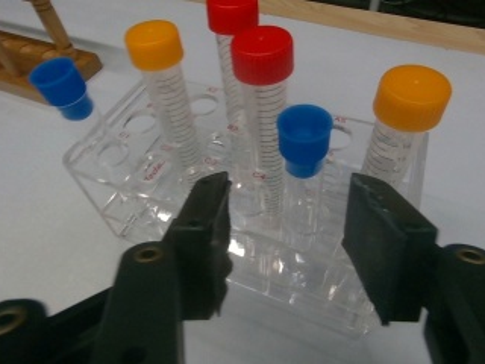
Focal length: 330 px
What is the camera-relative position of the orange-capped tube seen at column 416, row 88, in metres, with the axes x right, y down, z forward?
(0.048, -0.027, 0.097)
